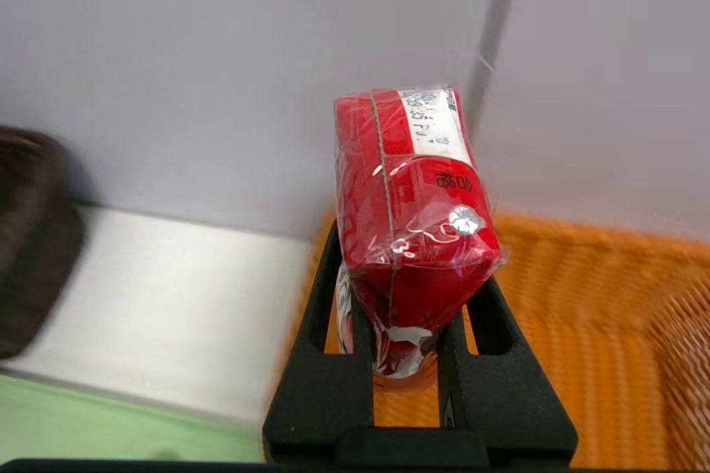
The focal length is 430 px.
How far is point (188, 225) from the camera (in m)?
0.41
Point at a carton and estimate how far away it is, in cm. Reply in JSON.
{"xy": [409, 209], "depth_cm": 7.1}
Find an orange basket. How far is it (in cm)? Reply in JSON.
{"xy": [656, 341], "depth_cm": 32.8}
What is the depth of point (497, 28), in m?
0.20
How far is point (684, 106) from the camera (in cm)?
21.0
